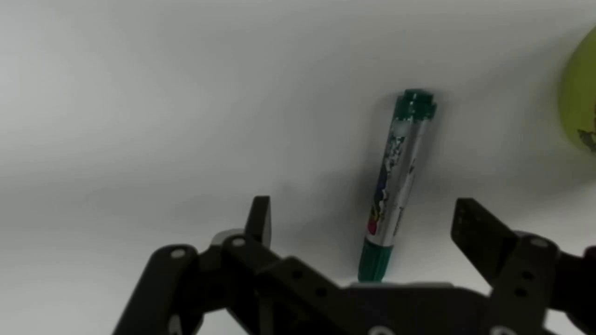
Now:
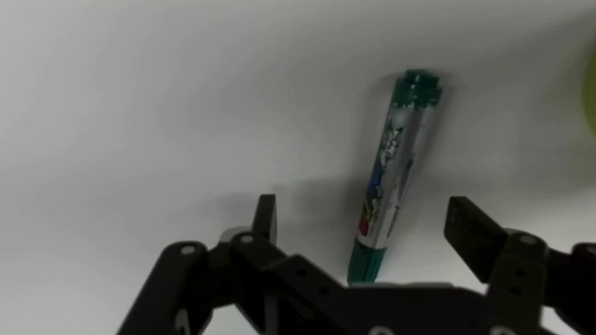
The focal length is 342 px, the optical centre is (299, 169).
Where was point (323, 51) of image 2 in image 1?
[334, 75]
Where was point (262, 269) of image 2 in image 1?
on the gripper
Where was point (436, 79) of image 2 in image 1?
[430, 96]
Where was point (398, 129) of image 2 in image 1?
[400, 139]
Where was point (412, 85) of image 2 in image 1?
[411, 102]
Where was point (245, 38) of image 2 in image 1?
[268, 65]
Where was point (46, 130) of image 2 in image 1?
[95, 145]
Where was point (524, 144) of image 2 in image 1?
[511, 151]
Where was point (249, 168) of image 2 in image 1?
[269, 176]
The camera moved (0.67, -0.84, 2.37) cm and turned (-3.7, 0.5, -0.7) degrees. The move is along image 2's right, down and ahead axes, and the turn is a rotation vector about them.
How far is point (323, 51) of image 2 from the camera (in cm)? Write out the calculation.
In image 1: (334, 75)
Lens distortion: small
With the camera's turn undone = (334, 75) rotated by (3.7, -0.5, 0.7) degrees = (333, 51)
Disparity in x = 333 − 323 = 10 px
Pixels from centre = 333 − 299 = 34 px
Depth = (focal length × move right − pixels from centre × move ahead) ÷ disparity = (342 × 0.67 − 34 × 2.37) ÷ 10 = (229.14 − 80.58) ÷ 10 = 148.56 ÷ 10 = 14.9 cm
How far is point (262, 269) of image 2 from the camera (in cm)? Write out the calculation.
In image 1: it moves with the camera, so can't triangulate
Depth by eye ≈ 9.7 cm
